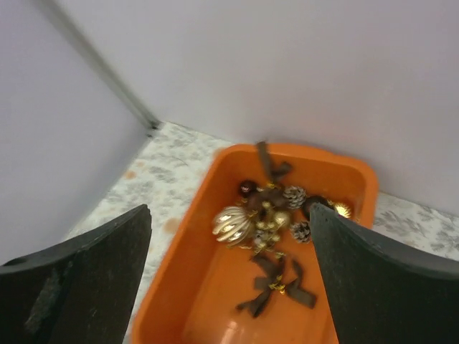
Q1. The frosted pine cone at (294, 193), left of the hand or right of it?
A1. Right

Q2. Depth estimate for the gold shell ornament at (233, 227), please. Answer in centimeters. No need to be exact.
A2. 47 centimetres

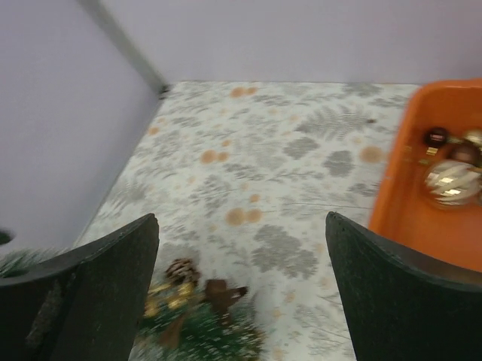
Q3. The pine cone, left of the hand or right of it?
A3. Left

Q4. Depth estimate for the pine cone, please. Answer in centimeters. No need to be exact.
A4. 31 centimetres

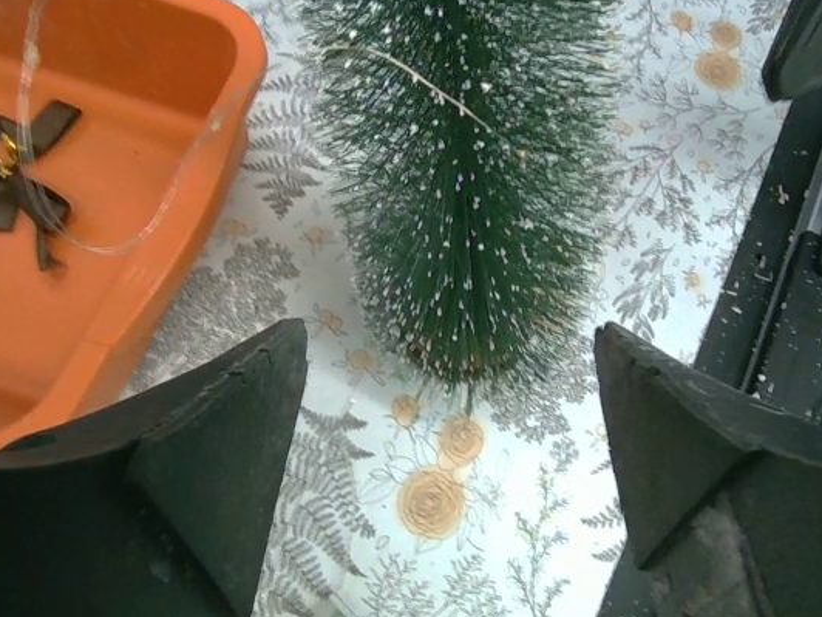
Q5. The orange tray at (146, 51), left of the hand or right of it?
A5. Left

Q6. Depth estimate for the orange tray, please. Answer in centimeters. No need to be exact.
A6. 40 centimetres

